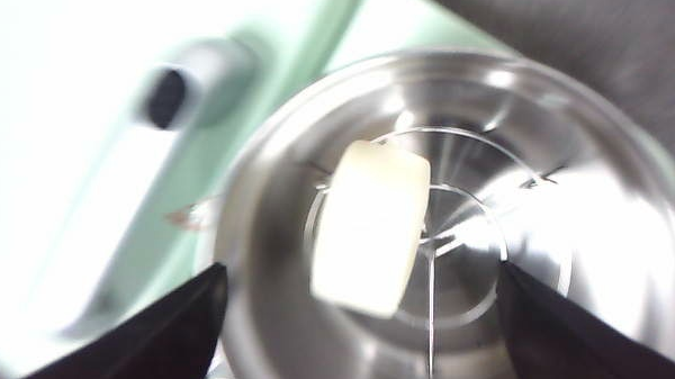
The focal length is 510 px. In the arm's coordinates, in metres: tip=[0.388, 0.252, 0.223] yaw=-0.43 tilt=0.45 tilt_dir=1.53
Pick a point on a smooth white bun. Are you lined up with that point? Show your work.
Smooth white bun: at (369, 227)
Going straight down, the gripper lands at: (390, 247)
Gap right in the picture: about -0.008 m
Gap up in the picture: about 0.007 m
Picture right, in the arm's axes = (cos(yaw), sin(yaw)) = (cos(-0.43), sin(-0.43)) = (0.909, -0.417)
Picture up, in the arm's axes = (-sin(yaw), cos(yaw)) = (0.417, 0.909)
Move = gap right * picture right + gap up * picture up = -0.008 * (0.909, -0.417) + 0.007 * (0.417, 0.909) = (-0.004, 0.010) m
New position = tip + move = (0.388, 0.252) + (-0.004, 0.010) = (0.384, 0.262) m
Distance to move = sqrt((-0.004)^2 + 0.010^2) = 0.011 m
Lined up (within 0.02 m)? 0.011 < 0.02, so yes
